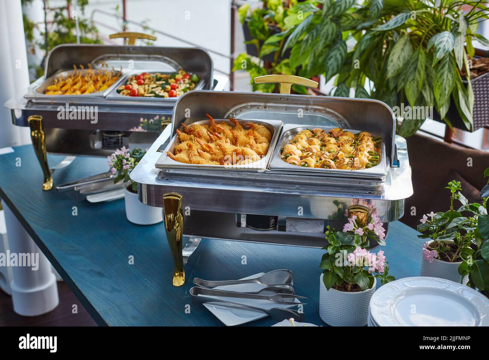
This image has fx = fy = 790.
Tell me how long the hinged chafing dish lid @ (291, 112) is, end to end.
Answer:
0.5m
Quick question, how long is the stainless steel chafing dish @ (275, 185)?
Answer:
0.6m
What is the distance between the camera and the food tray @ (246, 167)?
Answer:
1.7m
